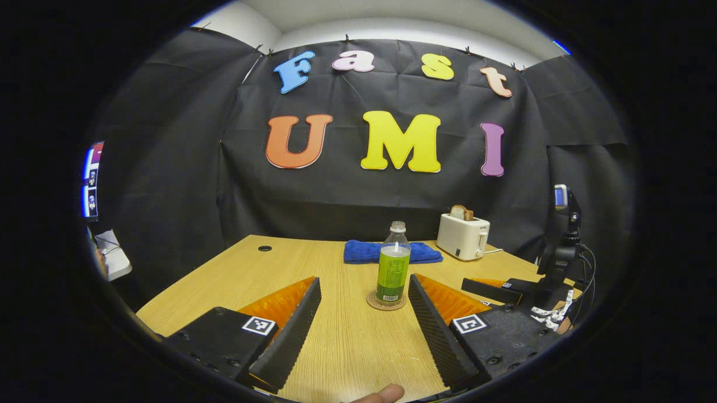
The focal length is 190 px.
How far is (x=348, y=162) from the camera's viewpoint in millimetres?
727

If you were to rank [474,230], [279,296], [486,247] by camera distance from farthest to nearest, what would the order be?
[486,247] > [474,230] > [279,296]

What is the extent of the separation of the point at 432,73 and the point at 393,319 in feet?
3.638

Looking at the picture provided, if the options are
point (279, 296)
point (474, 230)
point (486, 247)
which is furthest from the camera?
point (486, 247)

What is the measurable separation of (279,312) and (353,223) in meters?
0.653

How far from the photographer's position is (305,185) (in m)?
0.726

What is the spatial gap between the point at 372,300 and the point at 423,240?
0.491m

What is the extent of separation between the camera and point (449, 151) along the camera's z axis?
71.6cm

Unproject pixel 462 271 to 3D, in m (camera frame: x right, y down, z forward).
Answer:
(0.315, 0.239, 0.462)

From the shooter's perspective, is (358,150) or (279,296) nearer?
(279,296)

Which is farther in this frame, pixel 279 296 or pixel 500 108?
pixel 500 108

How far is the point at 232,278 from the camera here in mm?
356

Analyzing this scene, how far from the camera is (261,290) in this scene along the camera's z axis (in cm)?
33.8

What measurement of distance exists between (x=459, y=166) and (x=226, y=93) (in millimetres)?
1204

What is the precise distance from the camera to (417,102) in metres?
0.698

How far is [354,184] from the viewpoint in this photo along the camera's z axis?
0.726 meters

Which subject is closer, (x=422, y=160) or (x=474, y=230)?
(x=474, y=230)

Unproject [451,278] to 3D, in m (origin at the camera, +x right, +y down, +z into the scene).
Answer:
(0.255, 0.241, 0.426)

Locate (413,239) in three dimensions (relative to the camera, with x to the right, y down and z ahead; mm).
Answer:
(238, 187, 756)

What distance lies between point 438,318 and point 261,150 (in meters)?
0.860

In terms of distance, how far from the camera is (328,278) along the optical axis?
0.439 meters

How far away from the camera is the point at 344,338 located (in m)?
0.219

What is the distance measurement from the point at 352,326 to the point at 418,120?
2.706 ft
